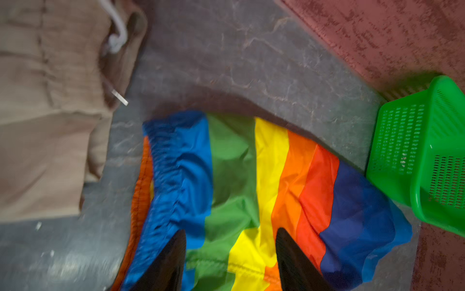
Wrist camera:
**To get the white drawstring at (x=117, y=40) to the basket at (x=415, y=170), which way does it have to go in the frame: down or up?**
down

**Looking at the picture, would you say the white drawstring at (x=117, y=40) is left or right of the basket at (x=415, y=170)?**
left

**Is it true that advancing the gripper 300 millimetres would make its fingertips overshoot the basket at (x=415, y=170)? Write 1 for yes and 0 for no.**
1

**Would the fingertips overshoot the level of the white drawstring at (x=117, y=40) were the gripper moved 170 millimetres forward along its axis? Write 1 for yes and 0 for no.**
1

